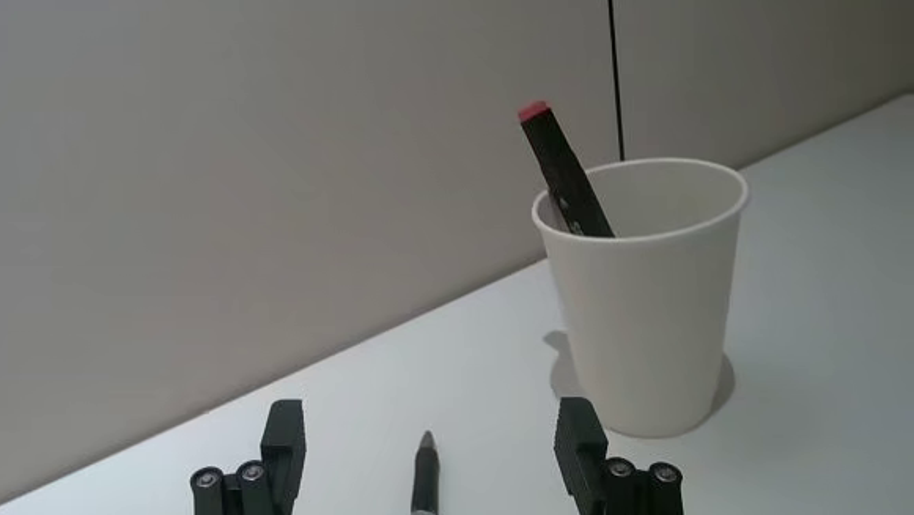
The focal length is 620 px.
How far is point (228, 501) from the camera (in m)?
0.149
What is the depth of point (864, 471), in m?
0.253
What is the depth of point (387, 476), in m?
0.318
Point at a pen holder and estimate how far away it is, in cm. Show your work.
Location: (647, 306)
Edge pixels: (553, 279), (728, 308)
Size in pixels = √((728 − 553)² + (308 − 279)²) = 177 px
Real size ≈ 7.4 cm
Depth = focal length × real size / size in pixels = 620 × 7.4 / 177 = 25.9 cm
